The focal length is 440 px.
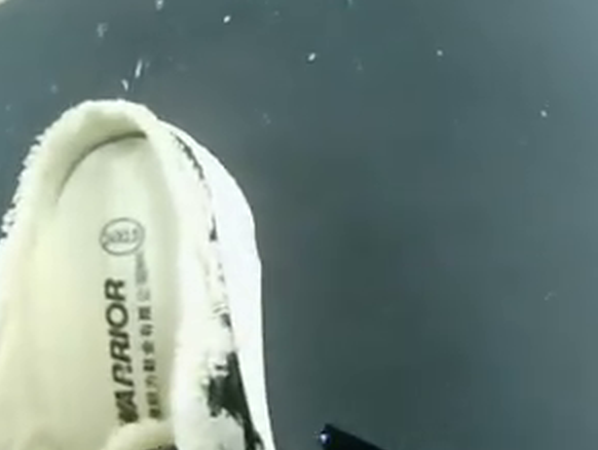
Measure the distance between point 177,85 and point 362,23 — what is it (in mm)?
81

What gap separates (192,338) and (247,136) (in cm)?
9.9

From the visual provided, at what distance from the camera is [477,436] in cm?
13.4

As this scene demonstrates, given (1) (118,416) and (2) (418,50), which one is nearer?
(1) (118,416)

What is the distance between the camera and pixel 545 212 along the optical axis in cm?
14.7

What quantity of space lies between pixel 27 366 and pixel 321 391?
0.317 ft

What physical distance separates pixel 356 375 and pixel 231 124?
0.342 ft

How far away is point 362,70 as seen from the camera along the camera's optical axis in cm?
16.4

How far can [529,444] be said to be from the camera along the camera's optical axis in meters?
0.13

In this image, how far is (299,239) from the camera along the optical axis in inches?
6.06

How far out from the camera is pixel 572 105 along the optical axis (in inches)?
6.05

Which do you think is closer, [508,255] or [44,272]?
[44,272]

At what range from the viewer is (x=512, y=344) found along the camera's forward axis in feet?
0.46

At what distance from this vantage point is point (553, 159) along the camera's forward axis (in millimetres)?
150

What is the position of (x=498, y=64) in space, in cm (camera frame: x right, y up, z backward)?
(8.3, 6.9, -16.0)

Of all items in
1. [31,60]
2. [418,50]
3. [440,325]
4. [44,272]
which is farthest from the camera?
[31,60]

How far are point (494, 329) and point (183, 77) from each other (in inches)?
6.15

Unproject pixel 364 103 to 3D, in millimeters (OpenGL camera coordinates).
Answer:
(25, 47, -161)

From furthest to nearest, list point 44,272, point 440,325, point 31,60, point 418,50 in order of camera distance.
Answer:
point 31,60 > point 418,50 > point 440,325 > point 44,272

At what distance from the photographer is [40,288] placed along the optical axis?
109mm

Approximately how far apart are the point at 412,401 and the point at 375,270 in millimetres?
48

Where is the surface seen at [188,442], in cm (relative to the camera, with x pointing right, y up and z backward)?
(-1.9, -3.7, -6.7)

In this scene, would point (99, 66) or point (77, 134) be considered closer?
point (77, 134)
